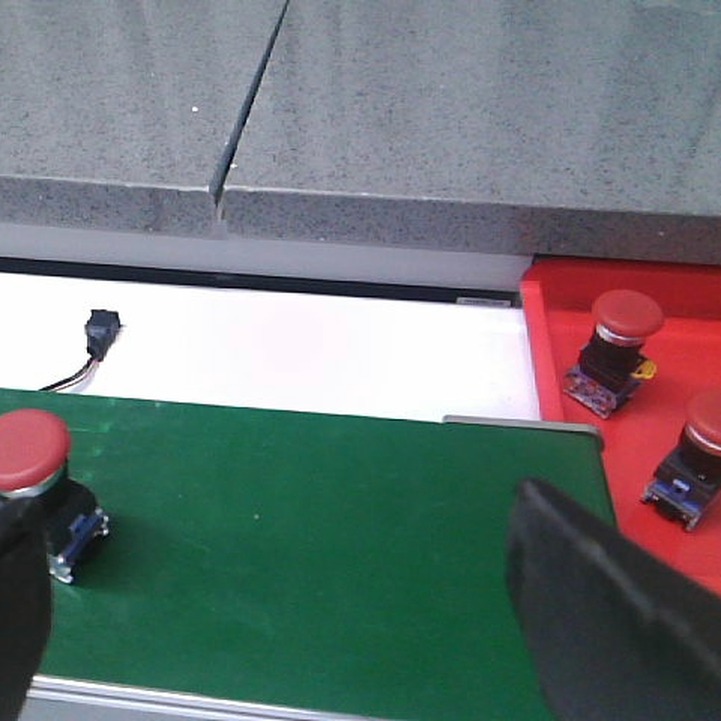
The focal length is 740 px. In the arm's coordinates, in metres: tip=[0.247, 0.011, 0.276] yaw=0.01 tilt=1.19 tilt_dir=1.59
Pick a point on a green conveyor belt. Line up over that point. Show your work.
Green conveyor belt: pixel (296, 559)
Spot straight below the gripper: below the picture
Offset right in the picture ≈ 0.000 m
Offset up in the picture ≈ 0.114 m
Picture right, in the arm's axes = (cos(yaw), sin(yaw)) = (cos(0.01), sin(0.01)) = (1.000, 0.010)
Picture up, in the arm's axes = (-sin(yaw), cos(yaw)) = (-0.010, 1.000)
Move = offset right × picture right + offset up × picture up = 0.000 × (1.000, 0.010) + 0.114 × (-0.010, 1.000) = (-0.001, 0.114) m
Target = tip + move = (0.247, 0.011) + (-0.001, 0.114) = (0.246, 0.125) m
Length of the move = √((-0.001)² + 0.114²) = 0.114 m
Lined up before the move (within 0.02 m)? 0.114 ≥ 0.02, so no
